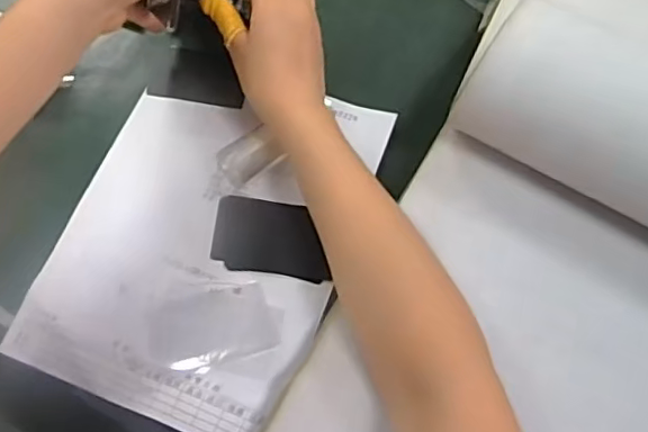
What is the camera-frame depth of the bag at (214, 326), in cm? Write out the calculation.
Edges: (149, 326), (279, 326)
Actual size across the view ≈ 9.6 cm
Apparent size = 279 - 149 = 130 px
Focal length ≈ 640 px
Distance from the camera = focal length * actual size / apparent size = 640 * 9.6 / 130 = 47.3 cm
